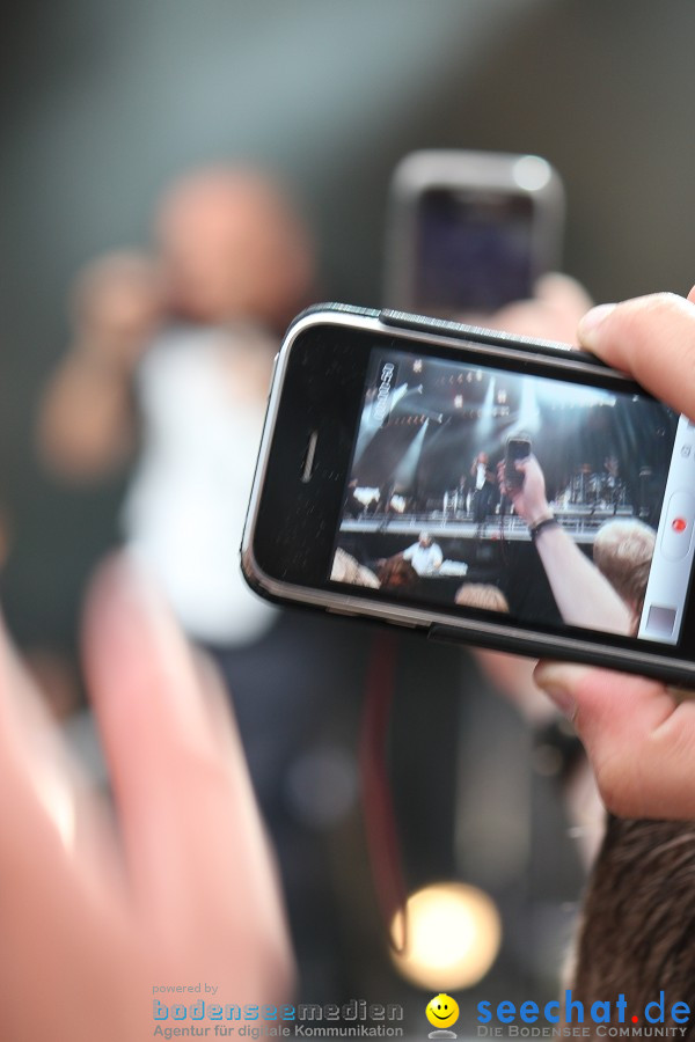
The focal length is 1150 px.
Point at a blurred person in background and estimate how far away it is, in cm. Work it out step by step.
Location: (185, 386)
Opposite edges: (185, 629), (206, 170)
Span in the image = √((206 - 185)² + (629 - 170)²) = 459 px
Actual span ≈ 80.0 cm
Distance from the camera = focal length × actual span / span in the image = 1150 × 80.0 / 459 = 200.4 cm
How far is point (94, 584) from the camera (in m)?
1.976
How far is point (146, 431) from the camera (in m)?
1.986
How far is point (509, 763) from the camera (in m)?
1.963
